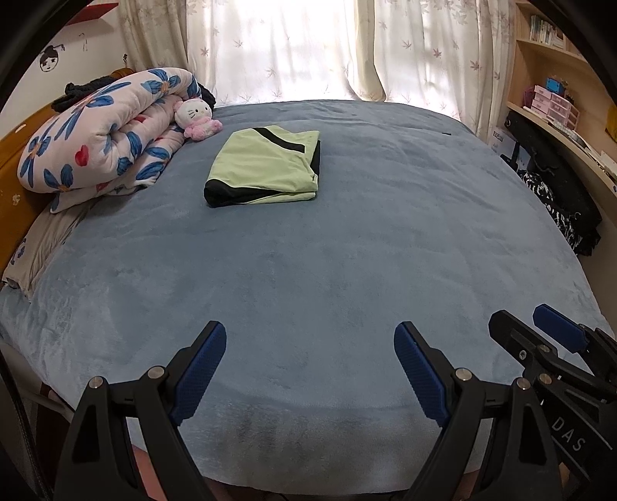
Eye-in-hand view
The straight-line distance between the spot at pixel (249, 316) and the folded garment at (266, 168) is 355 mm.
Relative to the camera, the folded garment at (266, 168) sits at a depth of 517 mm.
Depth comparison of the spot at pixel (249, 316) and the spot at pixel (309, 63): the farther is the spot at pixel (309, 63).
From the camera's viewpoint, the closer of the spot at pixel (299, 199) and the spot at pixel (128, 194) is the spot at pixel (299, 199).
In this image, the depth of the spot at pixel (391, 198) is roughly 480 mm.
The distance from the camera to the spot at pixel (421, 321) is 295 mm.
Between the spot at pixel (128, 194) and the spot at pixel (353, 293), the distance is 717 mm.
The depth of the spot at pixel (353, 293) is 332 mm.
